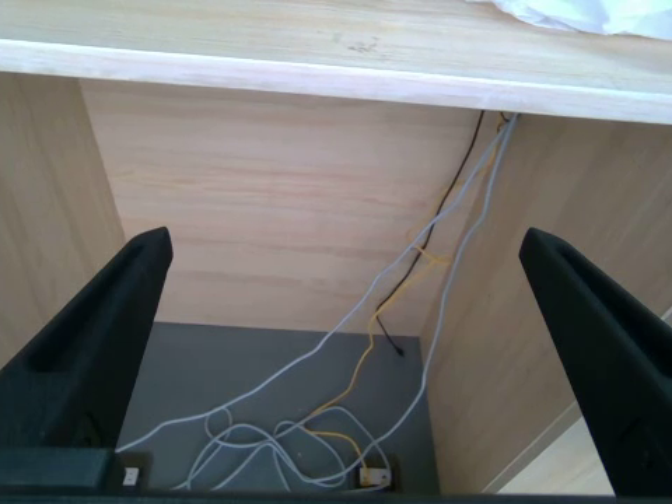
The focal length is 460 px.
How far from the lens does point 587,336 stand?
0.343ft

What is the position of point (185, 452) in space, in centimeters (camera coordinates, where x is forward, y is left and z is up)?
(99.6, 33.0, -43.9)

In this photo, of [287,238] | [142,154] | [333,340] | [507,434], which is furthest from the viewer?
[333,340]

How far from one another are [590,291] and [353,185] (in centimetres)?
80.6

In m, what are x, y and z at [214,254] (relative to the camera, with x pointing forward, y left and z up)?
(1.032, 0.273, -0.006)

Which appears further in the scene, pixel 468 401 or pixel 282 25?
pixel 468 401

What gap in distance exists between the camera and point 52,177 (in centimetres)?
69.0

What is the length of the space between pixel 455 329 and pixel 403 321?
0.211 m

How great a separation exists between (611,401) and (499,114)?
76.0cm

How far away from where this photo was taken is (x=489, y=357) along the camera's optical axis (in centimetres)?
82.6

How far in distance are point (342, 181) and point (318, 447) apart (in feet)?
1.932

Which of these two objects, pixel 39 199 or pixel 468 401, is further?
pixel 468 401

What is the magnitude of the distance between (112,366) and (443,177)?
33.31 inches

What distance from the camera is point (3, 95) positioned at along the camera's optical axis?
57.1 cm

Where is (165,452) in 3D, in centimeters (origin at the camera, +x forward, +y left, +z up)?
(99.1, 37.1, -43.7)

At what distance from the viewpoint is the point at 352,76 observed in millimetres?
294

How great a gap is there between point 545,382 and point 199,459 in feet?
2.378

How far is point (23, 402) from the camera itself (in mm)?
73

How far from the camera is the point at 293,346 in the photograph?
3.858 feet

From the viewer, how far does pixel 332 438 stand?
1.048 meters

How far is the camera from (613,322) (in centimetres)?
9.9

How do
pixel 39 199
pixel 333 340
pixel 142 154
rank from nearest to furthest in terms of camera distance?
pixel 39 199 → pixel 142 154 → pixel 333 340

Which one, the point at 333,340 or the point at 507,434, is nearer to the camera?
the point at 507,434
